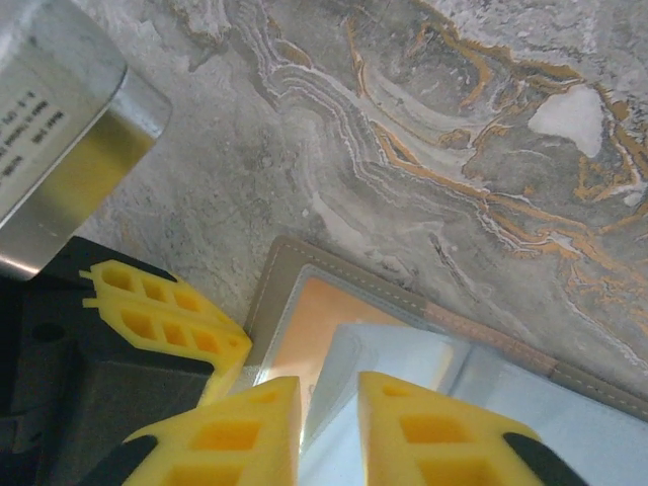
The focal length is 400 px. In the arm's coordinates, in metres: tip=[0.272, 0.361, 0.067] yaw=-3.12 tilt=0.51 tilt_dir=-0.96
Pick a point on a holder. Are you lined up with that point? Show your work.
Holder: at (265, 294)
Where the gripper would land: (369, 340)
Gap right in the picture ≈ -0.040 m
Gap up in the picture ≈ 0.015 m
Picture right, in the arm's axes = (cos(yaw), sin(yaw)) = (cos(-3.12), sin(-3.12)) = (-1.000, -0.022)
Picture up, in the arm's axes = (-sin(yaw), cos(yaw)) = (0.022, -1.000)
Move = gap right × picture right + gap up × picture up = -0.040 × (-1.000, -0.022) + 0.015 × (0.022, -1.000) = (0.040, -0.014) m
Target = tip + move = (0.272, 0.361) + (0.040, -0.014) = (0.312, 0.347) m
Length of the move = √(0.040² + (-0.014)²) = 0.042 m
Lined up (within 0.02 m)? 0.042 ≥ 0.02, so no
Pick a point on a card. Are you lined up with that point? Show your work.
Card: at (309, 329)
Where the gripper would land: (369, 340)
Gap right in the picture ≈ -0.022 m
Gap up in the picture ≈ 0.002 m
Picture right, in the arm's axes = (cos(yaw), sin(yaw)) = (cos(-3.12), sin(-3.12)) = (-1.000, -0.022)
Picture up, in the arm's axes = (-sin(yaw), cos(yaw)) = (0.022, -1.000)
Move = gap right × picture right + gap up × picture up = -0.022 × (-1.000, -0.022) + 0.002 × (0.022, -1.000) = (0.022, -0.002) m
Target = tip + move = (0.272, 0.361) + (0.022, -0.002) = (0.294, 0.359) m
Length of the move = √(0.022² + (-0.002)²) = 0.022 m
Lined up (within 0.02 m)? 0.022 ≥ 0.02, so no
